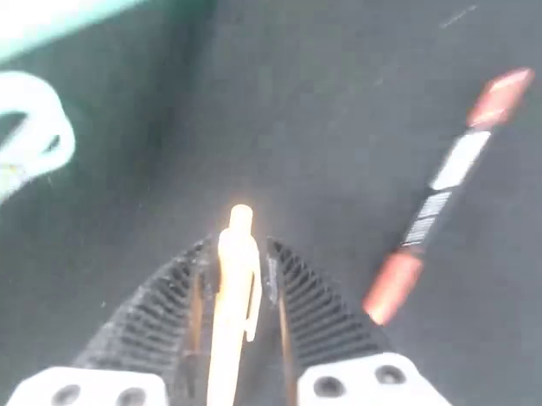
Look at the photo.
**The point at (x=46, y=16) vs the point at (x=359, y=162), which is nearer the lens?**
the point at (x=46, y=16)

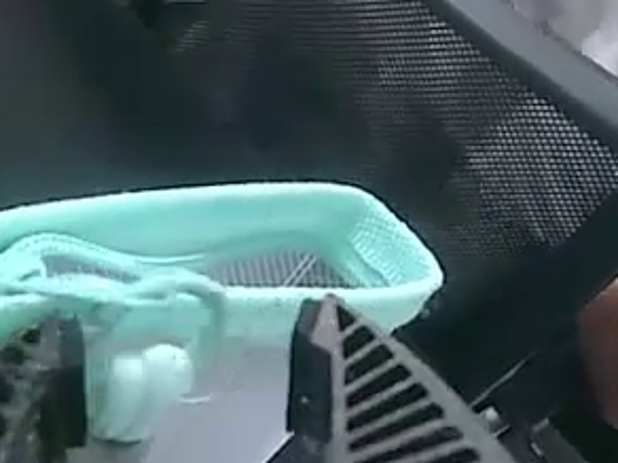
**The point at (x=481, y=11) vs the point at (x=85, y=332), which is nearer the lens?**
the point at (x=85, y=332)

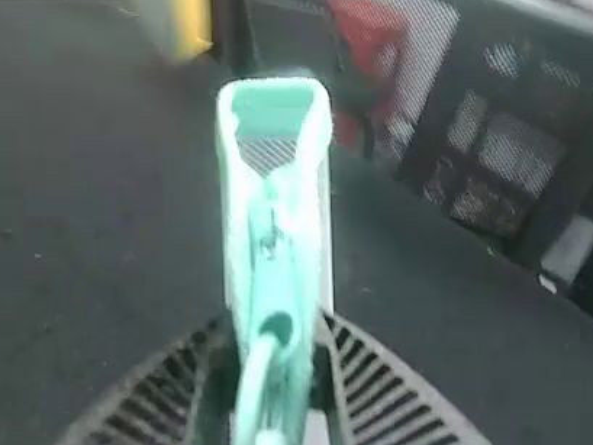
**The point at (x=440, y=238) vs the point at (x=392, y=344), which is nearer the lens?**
the point at (x=392, y=344)

